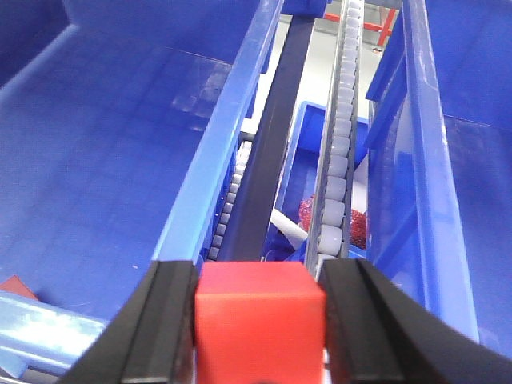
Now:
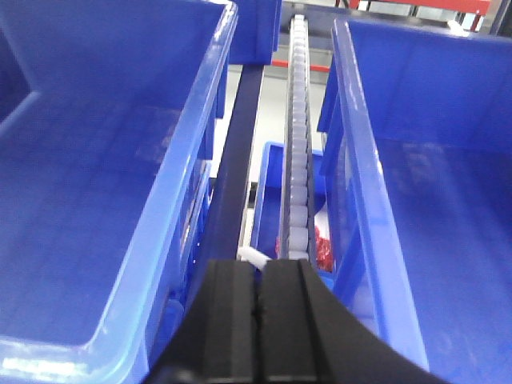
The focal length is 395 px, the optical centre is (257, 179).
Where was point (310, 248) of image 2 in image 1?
[344, 224]
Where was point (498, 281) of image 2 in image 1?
out of view
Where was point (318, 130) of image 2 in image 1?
[367, 96]
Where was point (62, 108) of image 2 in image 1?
[100, 45]
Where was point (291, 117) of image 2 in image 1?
[338, 78]
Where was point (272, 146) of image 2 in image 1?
[308, 106]
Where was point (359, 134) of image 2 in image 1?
[427, 112]
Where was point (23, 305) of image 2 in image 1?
[52, 247]
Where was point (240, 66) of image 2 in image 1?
[289, 17]
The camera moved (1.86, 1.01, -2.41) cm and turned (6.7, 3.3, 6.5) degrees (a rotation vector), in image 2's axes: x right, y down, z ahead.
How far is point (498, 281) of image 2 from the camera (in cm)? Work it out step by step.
Match in image 1: out of view, so can't triangulate
Estimated depth ≈ 44.4 cm
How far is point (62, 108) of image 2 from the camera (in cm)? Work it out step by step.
Match in image 1: (100, 45)
Lens distortion: small
Corrected for the turn = (100, 45) rotated by (-6.7, -3.3, -6.5) degrees = (67, 112)
Parallax in x = 67 - 62 = 5 px, too small to triangulate
Estimated depth ≈ 59.1 cm
